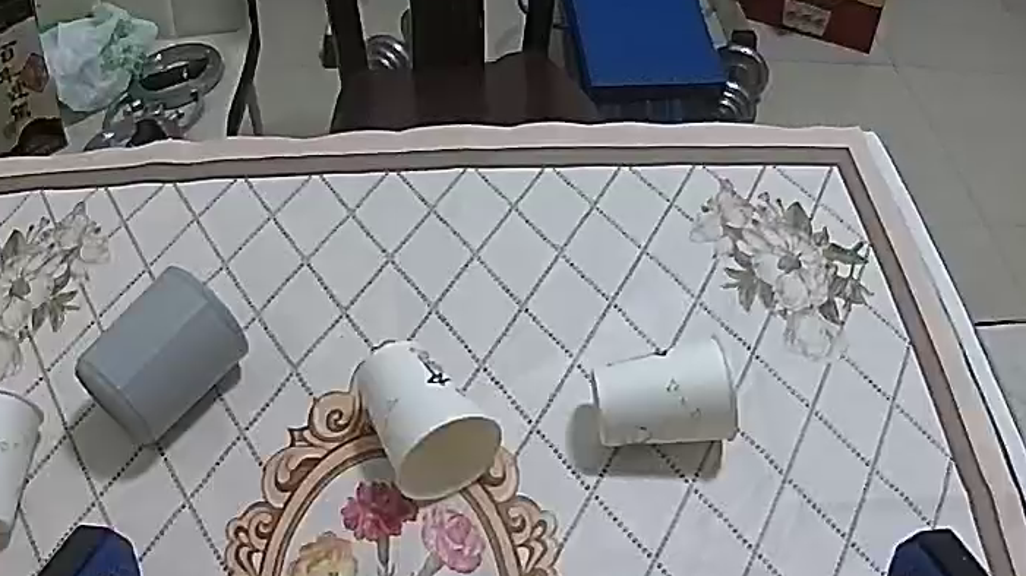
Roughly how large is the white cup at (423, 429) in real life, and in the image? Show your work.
Physical size ≈ 10.6 cm
Opposite edges: (359, 366), (474, 480)
Size in the image = sqrt((474 - 359)^2 + (480 - 366)^2) = 162 px
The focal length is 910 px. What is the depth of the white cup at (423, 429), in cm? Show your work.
Distance from the camera = focal length * physical size / size in the image = 910 * 10.6 / 162 = 59.5 cm
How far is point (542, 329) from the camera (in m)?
0.676
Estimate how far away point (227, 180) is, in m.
0.775
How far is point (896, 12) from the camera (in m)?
2.349
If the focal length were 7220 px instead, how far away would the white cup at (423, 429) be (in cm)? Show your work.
Distance from the camera = focal length * physical size / size in the image = 7220 * 10.6 / 162 = 472.4 cm
